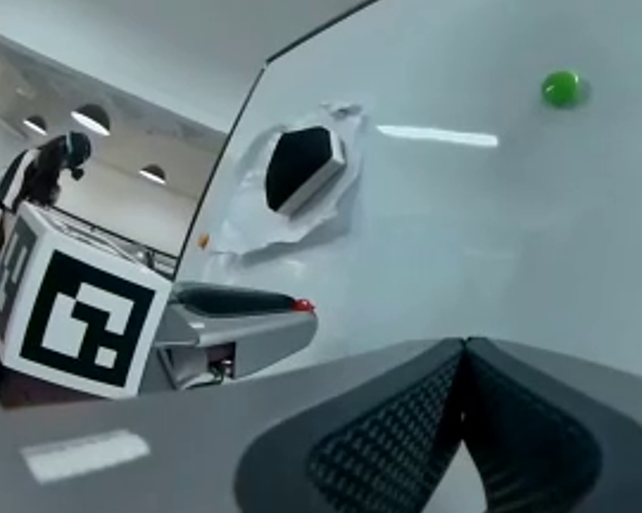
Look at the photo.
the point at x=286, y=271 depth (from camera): 44.3 cm
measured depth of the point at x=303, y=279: 40.9 cm
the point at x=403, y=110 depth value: 35.1 cm
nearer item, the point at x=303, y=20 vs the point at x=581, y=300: the point at x=581, y=300
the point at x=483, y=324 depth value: 22.1 cm
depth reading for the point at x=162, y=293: 19.7 cm
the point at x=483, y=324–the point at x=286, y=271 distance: 26.4 cm
